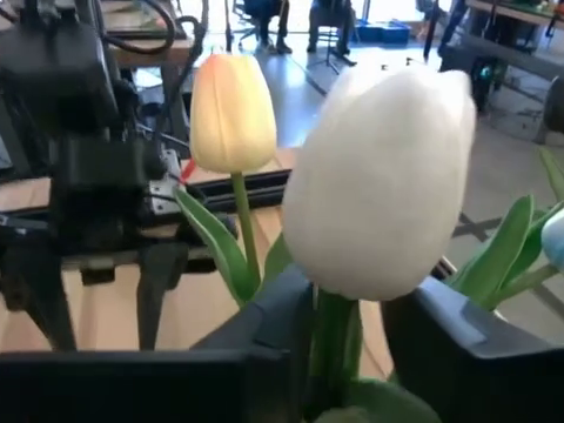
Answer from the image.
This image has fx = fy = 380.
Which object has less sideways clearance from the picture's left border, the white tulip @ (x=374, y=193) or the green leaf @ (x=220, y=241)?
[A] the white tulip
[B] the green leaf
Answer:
B
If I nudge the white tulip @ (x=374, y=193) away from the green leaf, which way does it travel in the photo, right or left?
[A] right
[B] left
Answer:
A
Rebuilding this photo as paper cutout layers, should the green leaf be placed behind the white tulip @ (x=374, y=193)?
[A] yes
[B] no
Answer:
A
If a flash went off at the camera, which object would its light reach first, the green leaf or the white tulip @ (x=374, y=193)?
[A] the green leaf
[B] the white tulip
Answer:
B
